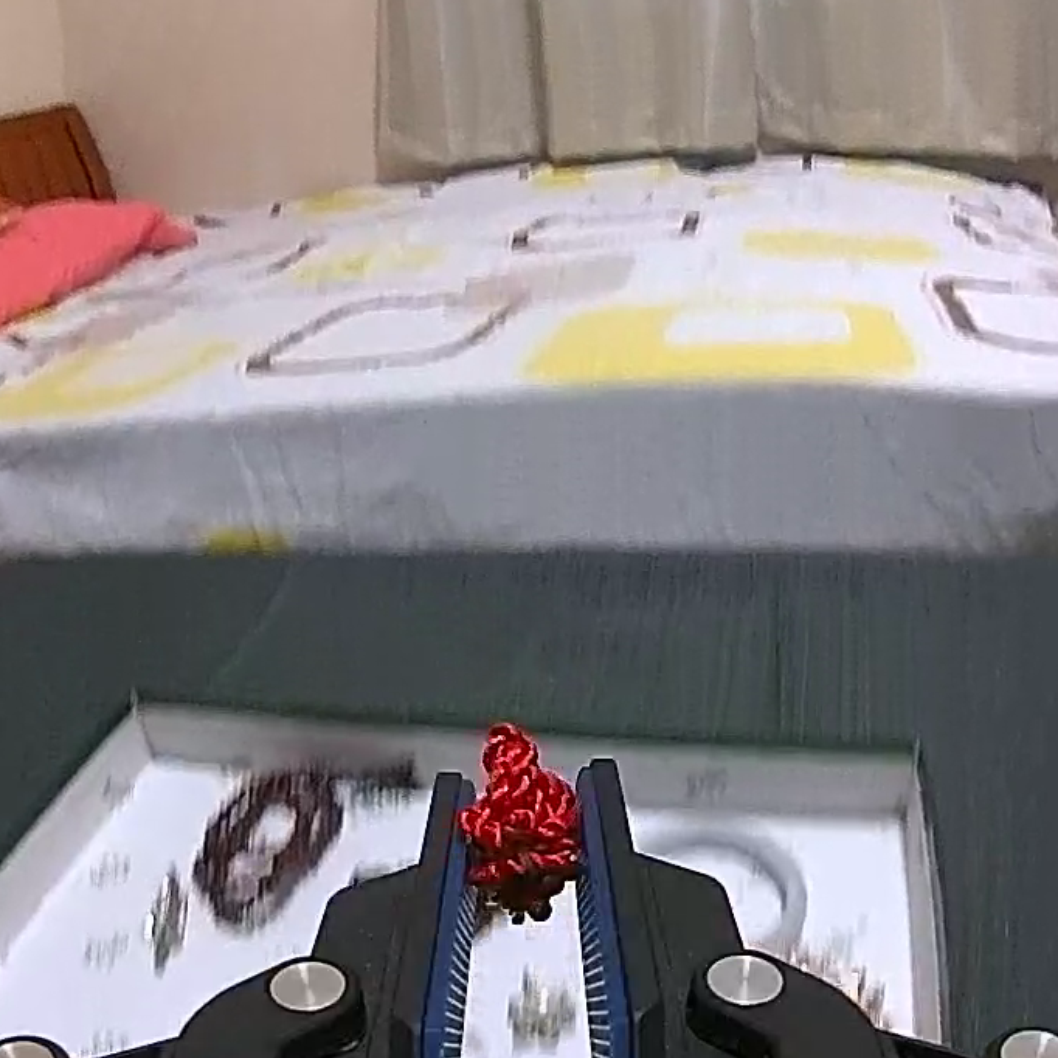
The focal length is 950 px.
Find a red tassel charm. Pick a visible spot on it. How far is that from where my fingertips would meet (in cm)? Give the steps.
Where the fingertips would meet: pixel (534, 827), depth ≈ 12.9 cm
Red tassel charm: pixel (526, 824), depth ≈ 11.2 cm
Forward = object depth − fingertip depth = 11.2 − 12.9 = -1.7 cm
Right of the fingertips ≈ -0.1 cm
Down from the fingertips ≈ -0.5 cm
Straight-line distance = √(forward² + right² + down²) = √((-1.7)² + (-0.1)² + (-0.5)²) = 1.8 cm
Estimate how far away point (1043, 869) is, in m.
0.29
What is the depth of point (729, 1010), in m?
0.07
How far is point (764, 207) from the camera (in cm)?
122.7
